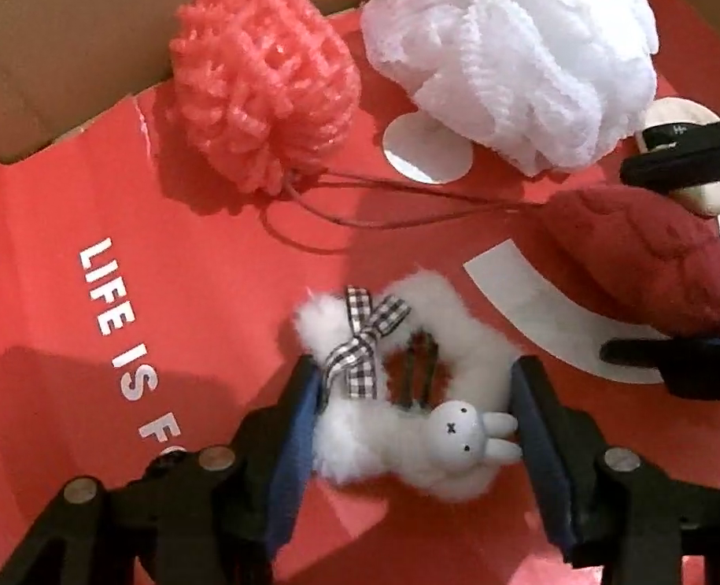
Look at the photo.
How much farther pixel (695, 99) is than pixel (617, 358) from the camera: 1.7 in.
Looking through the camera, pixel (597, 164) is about 6.1 in away.
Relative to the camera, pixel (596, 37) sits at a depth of 4.1 in.
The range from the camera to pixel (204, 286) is 5.6 in.
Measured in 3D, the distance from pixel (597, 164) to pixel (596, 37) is 2.4 in.
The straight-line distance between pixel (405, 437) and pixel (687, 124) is 6.2 in.
